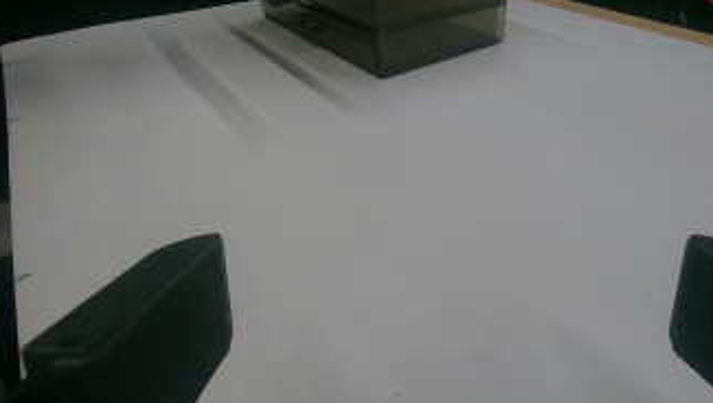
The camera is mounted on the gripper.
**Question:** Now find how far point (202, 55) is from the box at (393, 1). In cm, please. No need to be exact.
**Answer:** About 19 centimetres.

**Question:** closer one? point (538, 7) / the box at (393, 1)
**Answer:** The box at (393, 1).

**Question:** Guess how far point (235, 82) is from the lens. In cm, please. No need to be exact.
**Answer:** About 39 centimetres.

